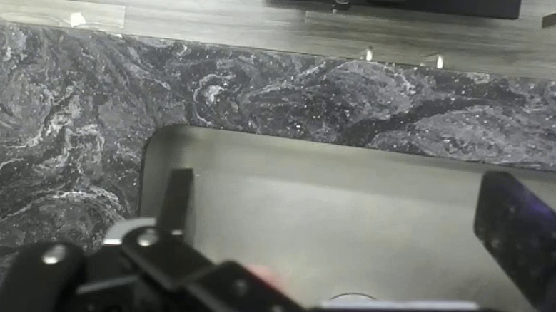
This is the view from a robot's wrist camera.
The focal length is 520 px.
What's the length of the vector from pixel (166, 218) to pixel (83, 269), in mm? I get 25 mm.
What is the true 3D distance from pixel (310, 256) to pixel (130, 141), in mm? They're about 298 mm apart.
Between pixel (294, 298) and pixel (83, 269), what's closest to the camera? The closer one is pixel (83, 269).
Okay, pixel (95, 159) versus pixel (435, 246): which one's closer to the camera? It looks like pixel (95, 159) is nearer.
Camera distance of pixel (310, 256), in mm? Maybe 709 mm.
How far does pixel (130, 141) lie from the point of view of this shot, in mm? Roughly 541 mm.
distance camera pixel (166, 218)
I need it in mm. Approximately 126 mm.
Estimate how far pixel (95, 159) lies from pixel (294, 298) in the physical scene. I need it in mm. Estimated: 333 mm.
